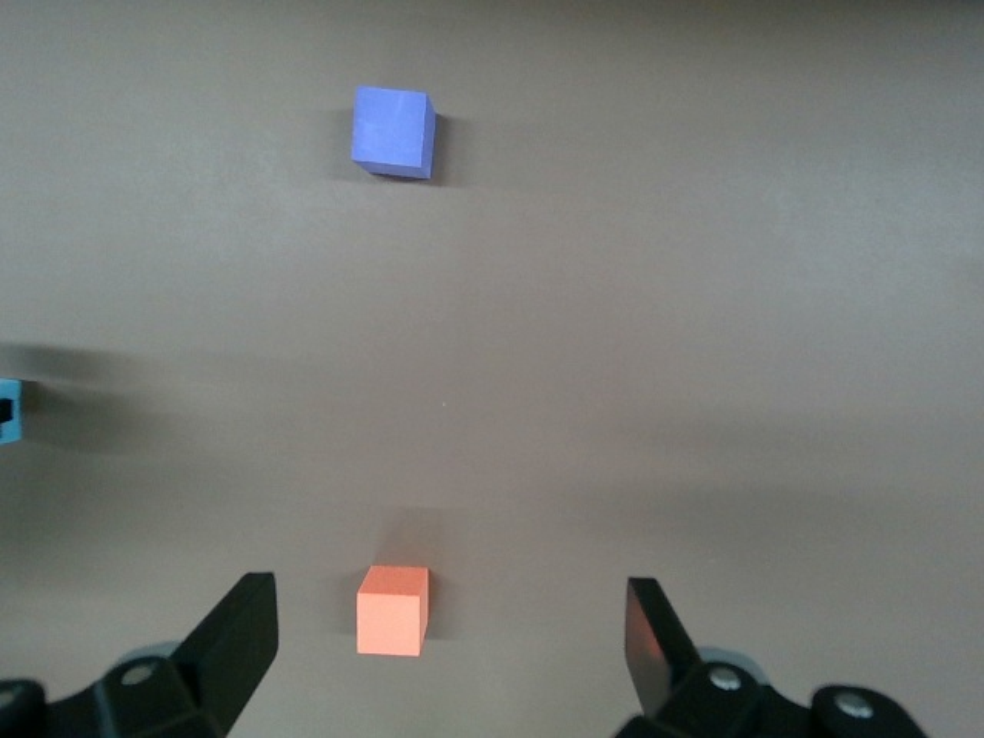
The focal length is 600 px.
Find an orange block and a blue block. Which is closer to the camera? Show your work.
Orange block: pixel (391, 600), depth ~ 56.7 cm
Blue block: pixel (394, 123), depth ~ 49.6 cm
Depths: 49.6 < 56.7
Answer: blue block
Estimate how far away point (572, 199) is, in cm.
56.0
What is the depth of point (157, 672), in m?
0.106
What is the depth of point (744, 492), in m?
0.601
